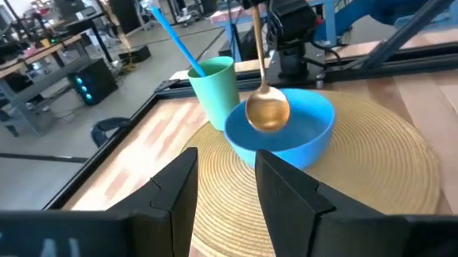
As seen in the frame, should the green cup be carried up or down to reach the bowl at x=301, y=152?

Down

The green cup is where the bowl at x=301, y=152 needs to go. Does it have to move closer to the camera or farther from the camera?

Farther

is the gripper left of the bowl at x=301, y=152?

Yes

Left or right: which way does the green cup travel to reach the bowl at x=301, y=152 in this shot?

Right

